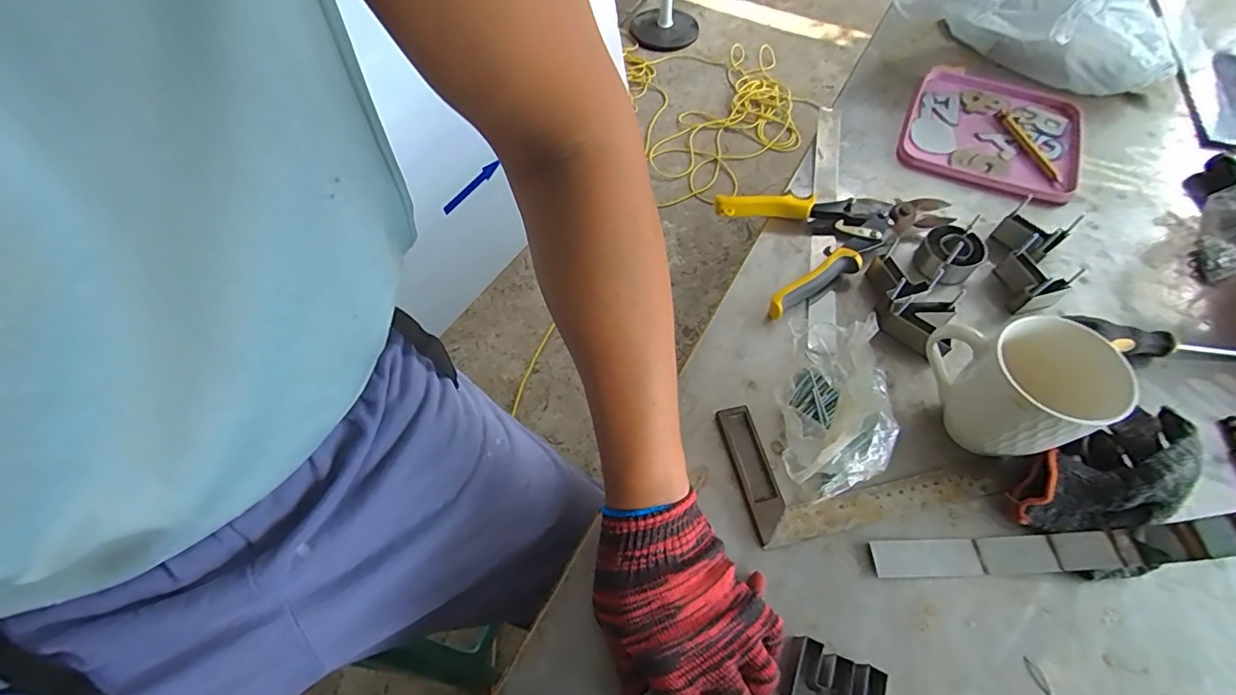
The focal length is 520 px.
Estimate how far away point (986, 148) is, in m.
0.613
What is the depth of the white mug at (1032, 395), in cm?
39.6
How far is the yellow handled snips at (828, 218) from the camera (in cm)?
54.8
